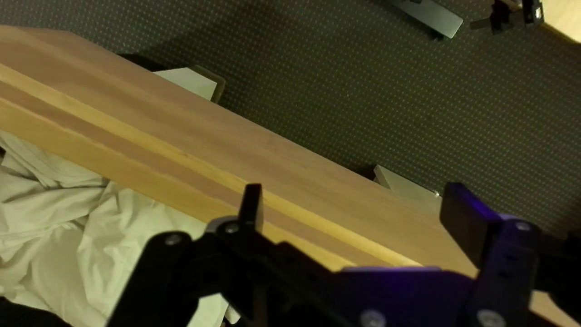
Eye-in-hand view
<question>Please report the distance between the lens and the spot at pixel (x=549, y=210). Report lengths in inches. Digits only.</question>
<answer>59.8</answer>
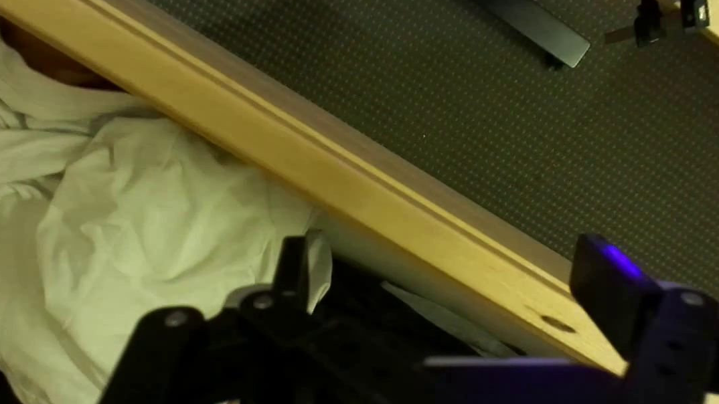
<question>Please report the distance between the lens and the spot at pixel (x=112, y=97). Report lengths in inches. Digits only.</question>
<answer>10.0</answer>
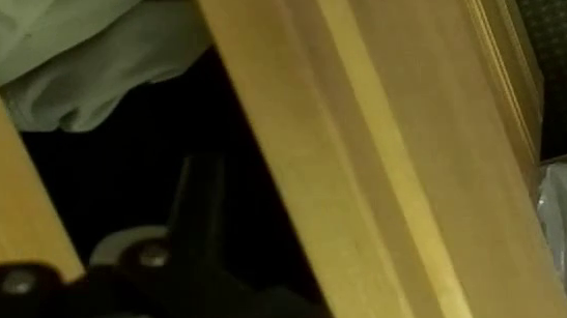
<question>Please report the distance between the lens and the spot at pixel (x=220, y=224). Report lengths in inches. Digits only.</question>
<answer>5.2</answer>
